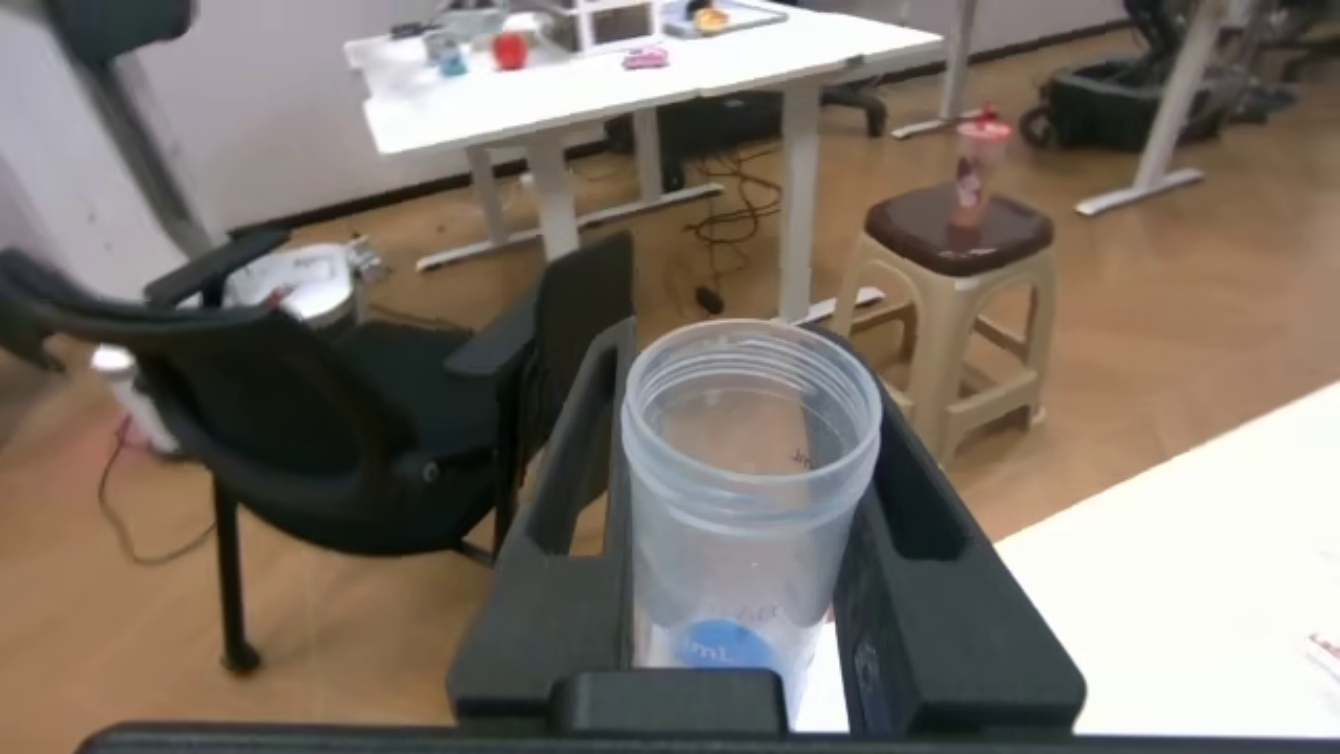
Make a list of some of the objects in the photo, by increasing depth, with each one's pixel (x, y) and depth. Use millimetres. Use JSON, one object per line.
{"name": "black office chair", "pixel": [388, 440], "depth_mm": 710}
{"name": "pink object", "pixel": [985, 141], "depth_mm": 1145}
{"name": "brown beige plastic stool", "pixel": [951, 273], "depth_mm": 1194}
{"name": "pink object", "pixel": [654, 55], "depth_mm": 1427}
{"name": "black vacuum cleaner", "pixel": [1110, 103], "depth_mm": 2454}

